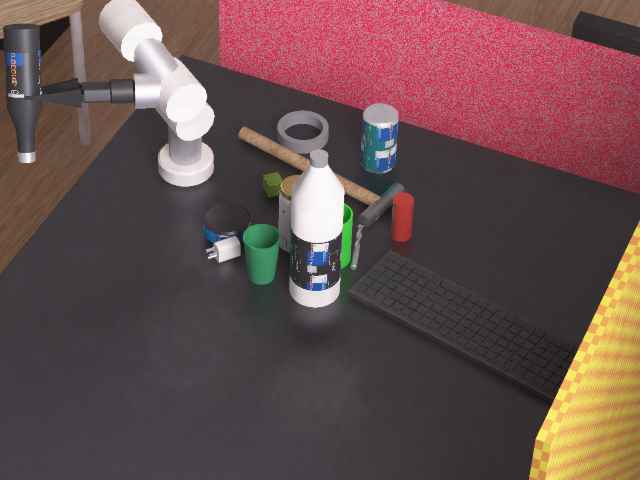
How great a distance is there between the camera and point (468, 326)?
3.158m

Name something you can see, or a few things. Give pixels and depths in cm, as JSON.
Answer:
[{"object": "bottle", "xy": [23, 84], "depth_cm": 309.2}]

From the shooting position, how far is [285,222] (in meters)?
3.244

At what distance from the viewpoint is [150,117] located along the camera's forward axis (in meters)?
3.557

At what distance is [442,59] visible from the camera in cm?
367.9

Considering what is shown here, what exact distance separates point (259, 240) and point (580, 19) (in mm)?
1749

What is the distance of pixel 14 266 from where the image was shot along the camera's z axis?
10.679 feet

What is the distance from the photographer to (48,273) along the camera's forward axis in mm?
3245

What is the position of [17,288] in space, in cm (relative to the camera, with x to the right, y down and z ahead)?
(-52.6, 8.4, 321.6)

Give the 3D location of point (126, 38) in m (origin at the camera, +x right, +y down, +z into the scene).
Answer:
(-0.326, -0.339, 3.113)

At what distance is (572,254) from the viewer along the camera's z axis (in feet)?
10.868

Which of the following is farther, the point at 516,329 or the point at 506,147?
the point at 506,147

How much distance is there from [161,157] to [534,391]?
84.3 cm

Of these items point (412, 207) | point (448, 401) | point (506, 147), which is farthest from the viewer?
point (506, 147)

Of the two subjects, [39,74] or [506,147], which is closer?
[39,74]

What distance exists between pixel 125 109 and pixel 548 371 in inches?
85.18

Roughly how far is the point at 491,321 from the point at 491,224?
0.261 m

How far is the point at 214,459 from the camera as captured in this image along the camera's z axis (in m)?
2.952
